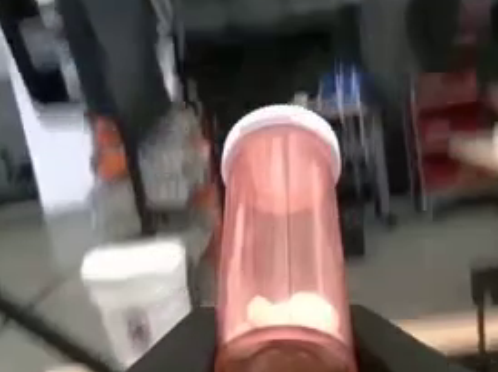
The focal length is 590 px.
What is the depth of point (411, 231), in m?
3.904
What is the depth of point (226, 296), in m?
0.100
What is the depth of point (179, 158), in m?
2.708
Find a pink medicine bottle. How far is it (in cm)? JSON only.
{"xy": [284, 362], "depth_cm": 9.1}
